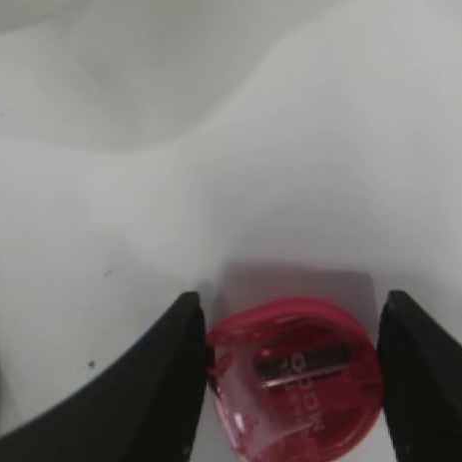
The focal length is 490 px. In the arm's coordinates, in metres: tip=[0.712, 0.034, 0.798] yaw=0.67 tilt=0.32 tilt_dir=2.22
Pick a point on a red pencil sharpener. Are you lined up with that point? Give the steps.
Red pencil sharpener: pixel (298, 373)
Going straight down, the gripper lands at: (290, 306)
Error right in the picture ≈ 0.002 m
Error up in the picture ≈ -0.010 m
Picture right, in the arm's axes = (cos(yaw), sin(yaw)) = (cos(0.67), sin(0.67)) = (0.784, 0.621)
Picture up, in the arm's axes = (-sin(yaw), cos(yaw)) = (-0.621, 0.784)
Move = error right × picture right + error up × picture up = 0.002 × (0.784, 0.621) + (-0.010) × (-0.621, 0.784) = (0.008, -0.007) m
New position = tip + move = (0.712, 0.034) + (0.008, -0.007) = (0.720, 0.027) m
Distance to move = √(0.008² + (-0.007)²) = 0.011 m
Lined up (within 0.02 m)? 0.011 < 0.02, so yes
